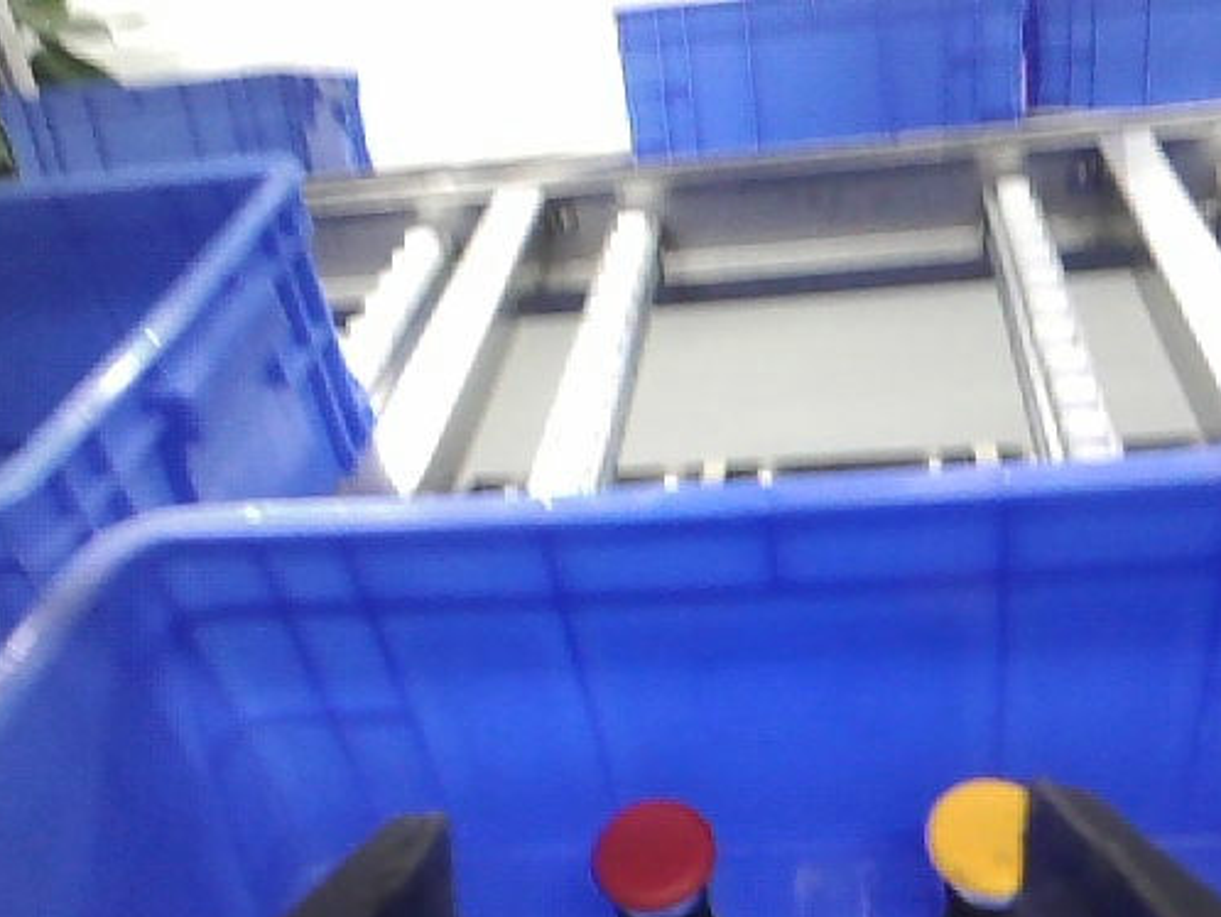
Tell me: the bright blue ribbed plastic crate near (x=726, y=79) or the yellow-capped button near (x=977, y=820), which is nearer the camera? The yellow-capped button
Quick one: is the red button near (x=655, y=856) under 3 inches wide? Yes
